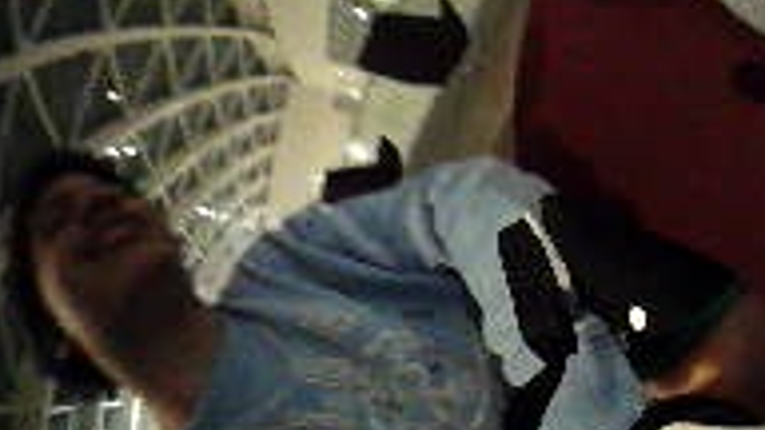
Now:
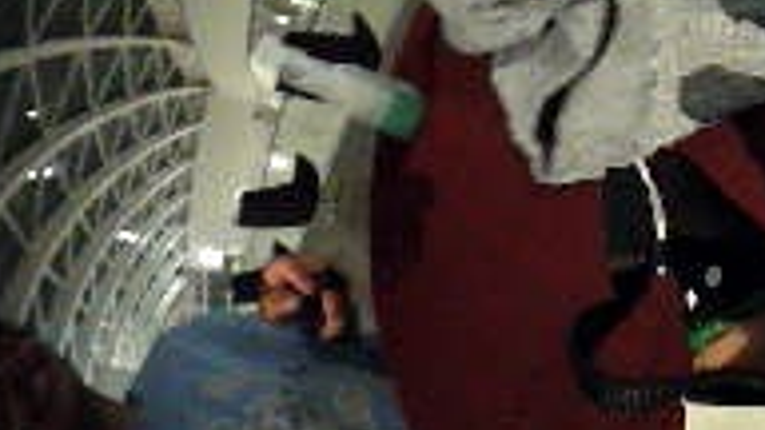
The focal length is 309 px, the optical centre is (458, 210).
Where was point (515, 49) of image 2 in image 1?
out of view
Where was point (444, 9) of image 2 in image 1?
out of view
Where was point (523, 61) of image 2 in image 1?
out of view
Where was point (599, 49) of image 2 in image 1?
out of view
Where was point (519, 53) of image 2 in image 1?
out of view
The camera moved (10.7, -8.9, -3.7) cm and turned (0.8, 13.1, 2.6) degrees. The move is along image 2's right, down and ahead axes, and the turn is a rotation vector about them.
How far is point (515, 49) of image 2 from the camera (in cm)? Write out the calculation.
Match in image 1: out of view, so can't triangulate
Depth by eye ≈ 23.6 cm
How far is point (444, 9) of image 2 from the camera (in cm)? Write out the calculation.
Match in image 1: out of view, so can't triangulate
Depth by eye ≈ 24.9 cm
